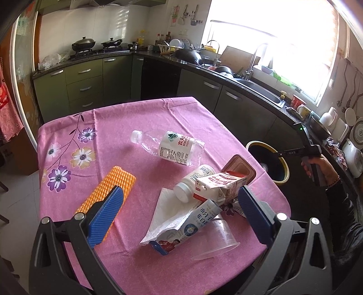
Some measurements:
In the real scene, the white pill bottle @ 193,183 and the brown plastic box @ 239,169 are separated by 11.5 cm, point to point.
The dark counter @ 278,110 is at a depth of 64.3 cm.
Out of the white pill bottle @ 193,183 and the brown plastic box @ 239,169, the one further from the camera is the brown plastic box.
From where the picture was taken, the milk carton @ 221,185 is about 21.7 cm away.
